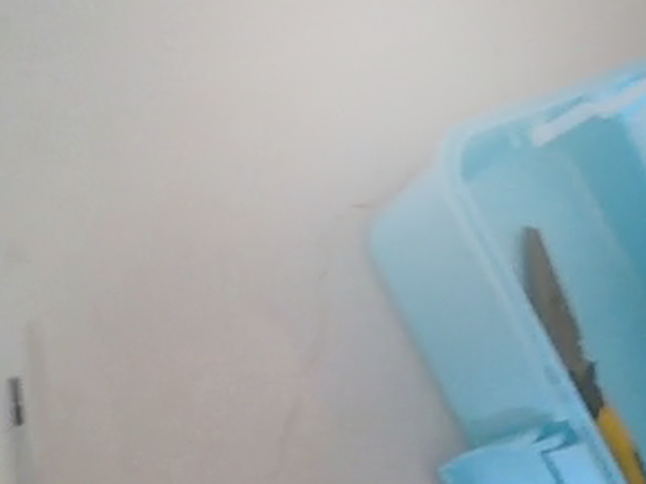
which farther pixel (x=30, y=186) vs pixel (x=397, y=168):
Pixel (x=397, y=168).
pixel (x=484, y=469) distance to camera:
33.0 centimetres.
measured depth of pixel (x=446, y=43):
43.5 centimetres.
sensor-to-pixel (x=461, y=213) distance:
30.4 centimetres.
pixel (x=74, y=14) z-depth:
34.8 centimetres.
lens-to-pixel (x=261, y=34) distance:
38.5 centimetres.
